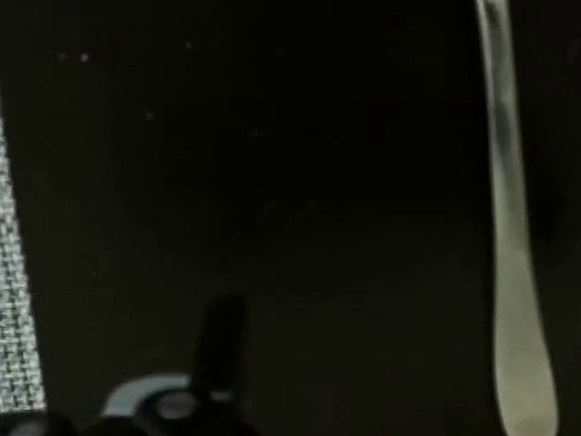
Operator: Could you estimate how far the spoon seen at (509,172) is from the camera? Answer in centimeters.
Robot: 18.6
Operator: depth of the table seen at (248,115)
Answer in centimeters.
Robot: 17.9
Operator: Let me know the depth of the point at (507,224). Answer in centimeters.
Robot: 18.9
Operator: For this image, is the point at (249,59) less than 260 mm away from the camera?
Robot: Yes.
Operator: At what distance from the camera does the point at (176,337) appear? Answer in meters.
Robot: 0.192
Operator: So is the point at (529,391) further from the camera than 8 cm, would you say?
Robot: Yes.
